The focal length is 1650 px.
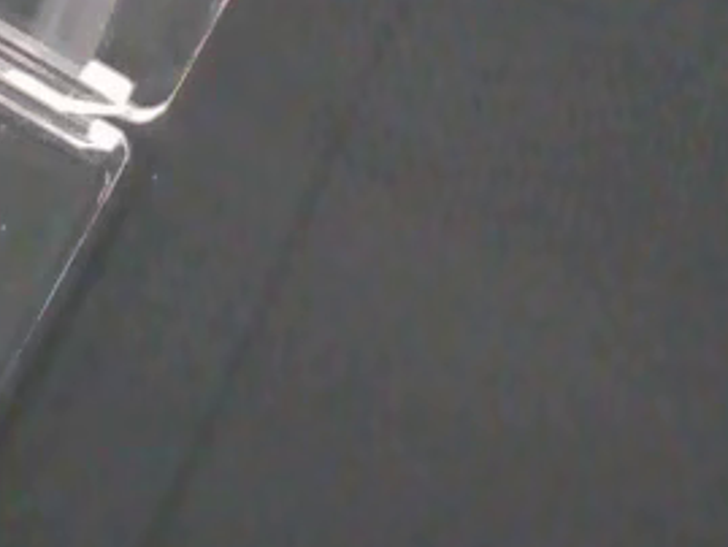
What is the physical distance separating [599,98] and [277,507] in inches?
6.44

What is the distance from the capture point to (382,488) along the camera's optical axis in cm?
43.0

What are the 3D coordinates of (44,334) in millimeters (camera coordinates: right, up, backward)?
(-78, -15, -411)

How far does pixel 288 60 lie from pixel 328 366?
87 millimetres

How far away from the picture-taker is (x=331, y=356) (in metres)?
0.437

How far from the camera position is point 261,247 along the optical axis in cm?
43.9

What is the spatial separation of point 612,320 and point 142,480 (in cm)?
14.6

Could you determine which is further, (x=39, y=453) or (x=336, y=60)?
(x=336, y=60)

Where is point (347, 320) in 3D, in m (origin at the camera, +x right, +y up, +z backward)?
(-0.004, -0.013, -0.441)

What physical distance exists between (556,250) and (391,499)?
9.2 centimetres

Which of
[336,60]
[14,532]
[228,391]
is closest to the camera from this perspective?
[14,532]

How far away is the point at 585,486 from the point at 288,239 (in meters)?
0.107

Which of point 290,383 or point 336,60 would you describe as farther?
point 336,60

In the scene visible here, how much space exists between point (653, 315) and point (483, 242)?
0.187 ft

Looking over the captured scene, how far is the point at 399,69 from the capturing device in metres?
0.471

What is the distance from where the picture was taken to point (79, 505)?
0.401 metres

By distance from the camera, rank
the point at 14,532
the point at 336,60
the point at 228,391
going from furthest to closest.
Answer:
the point at 336,60 > the point at 228,391 > the point at 14,532

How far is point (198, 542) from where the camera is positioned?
409 mm

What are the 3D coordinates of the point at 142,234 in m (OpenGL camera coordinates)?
(-0.056, 0.010, -0.428)

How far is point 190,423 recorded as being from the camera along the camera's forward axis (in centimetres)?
41.7

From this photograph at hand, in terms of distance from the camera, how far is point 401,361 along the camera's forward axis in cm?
44.4

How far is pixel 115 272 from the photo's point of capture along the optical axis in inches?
16.63

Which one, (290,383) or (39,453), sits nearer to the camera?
(39,453)
